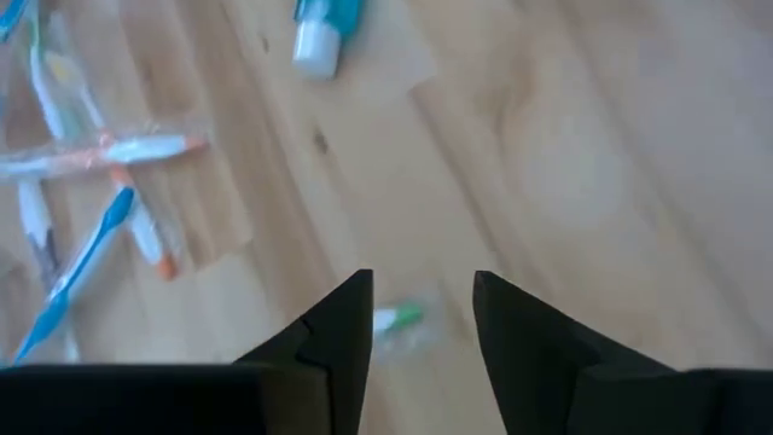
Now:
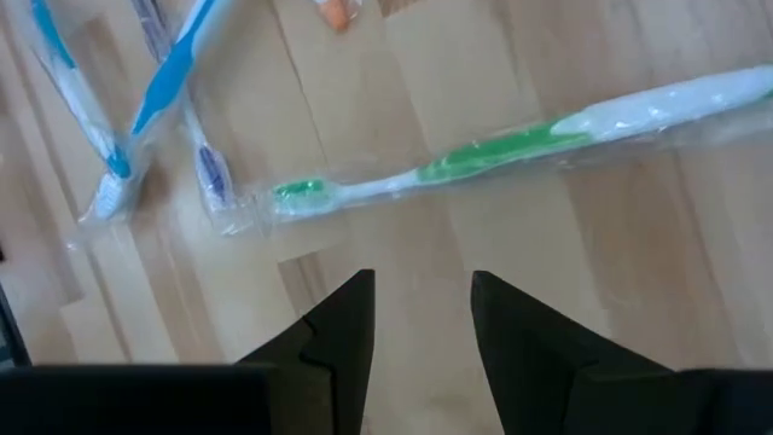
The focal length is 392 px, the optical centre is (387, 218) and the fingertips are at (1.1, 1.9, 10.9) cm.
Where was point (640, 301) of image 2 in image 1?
out of view
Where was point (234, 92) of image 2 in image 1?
[101, 322]
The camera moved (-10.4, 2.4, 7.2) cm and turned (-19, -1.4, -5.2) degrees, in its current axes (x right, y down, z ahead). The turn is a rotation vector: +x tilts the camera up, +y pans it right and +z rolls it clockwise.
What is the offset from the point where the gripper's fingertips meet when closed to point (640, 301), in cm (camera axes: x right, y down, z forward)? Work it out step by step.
In image 1: out of view, so can't triangulate
Depth by eye ≈ 13.7 cm
Right of the camera ≈ 9.0 cm
Down from the camera ≈ 2.9 cm
Offset = (right, down, depth) − fingertips = (9.0, 2.9, 13.7) − (1.1, 1.9, 10.9) = (7.9, 1.0, 2.8) cm
Would closing now pinch that exact spot? no
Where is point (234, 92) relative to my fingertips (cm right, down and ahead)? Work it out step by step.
In image 1: (101, 322)
Lens distortion: small
Without the rotation = (101, 322) rotated by (19, 1.4, 5.2) degrees = (119, 164)
Shift in x = 119 − 234 = -115 px
Pixels from centre = 119 − 387 = -268 px
Depth = (focal length × move right − pixels from centre × move ahead) / shift = (392 × (-10.4) − (-268) × 7.2) / (-115) = (-4076.8 − (-1929.6)) / (-115) = -2147.2 / (-115) = 18.7 cm
Right of the camera = (x − centre x) × depth / focal length = (234 − 387) × 18.7 / 392 = -7.3 cm
Down from the camera = (y − centre y) × depth / focal length = (92 − 218) × 18.7 / 392 = -6.0 cm
Offset = (right, down, depth) − fingertips = (-7.3, -6.0, 18.7) − (1.1, 1.9, 10.9) = (-8.4, -7.9, 7.8) cm
Would closing now pinch that exact spot? no
